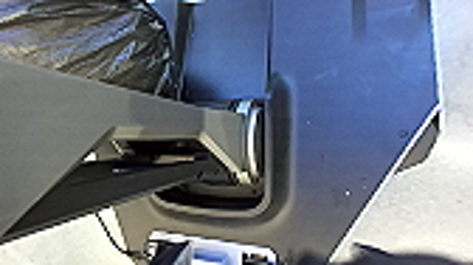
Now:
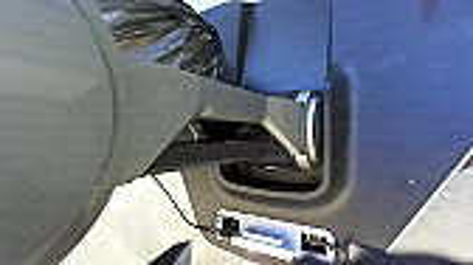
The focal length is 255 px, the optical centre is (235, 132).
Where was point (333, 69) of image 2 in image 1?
[274, 77]
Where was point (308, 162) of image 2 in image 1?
[249, 177]
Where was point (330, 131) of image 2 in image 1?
[271, 143]
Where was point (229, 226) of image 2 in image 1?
[164, 250]
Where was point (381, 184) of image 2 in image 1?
[320, 197]
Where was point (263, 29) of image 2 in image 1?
[200, 31]
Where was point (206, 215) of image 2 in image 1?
[137, 241]
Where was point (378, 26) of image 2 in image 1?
[315, 37]
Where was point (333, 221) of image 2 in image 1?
[274, 238]
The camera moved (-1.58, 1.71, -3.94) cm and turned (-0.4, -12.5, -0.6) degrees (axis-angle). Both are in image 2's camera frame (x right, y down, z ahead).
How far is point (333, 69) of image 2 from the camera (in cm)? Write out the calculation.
Same point in image 1: (274, 77)
Lens distortion: small
Without the rotation = (274, 77) rotated by (0.4, 12.5, 0.6) degrees = (335, 72)
Parallax in y = 72 - 69 = 3 px, too small to triangulate
Depth by eye ~ 41.7 cm
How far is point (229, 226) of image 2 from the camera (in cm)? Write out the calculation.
Same point in image 1: (164, 250)
Lens distortion: small
Without the rotation = (164, 250) rotated by (0.4, 12.5, 0.6) degrees = (220, 243)
Parallax in y = 243 - 226 = 17 px
Pixels from centre = 243 - 132 = 111 px
Depth = (focal length * move down - pixels from centre * move ahead) / parallax = (255 * 1.71 - 111 * (-3.94)) / 17 = (436.05 - (-437.34)) / 17 = 873.39 / 17 = 51.4 cm
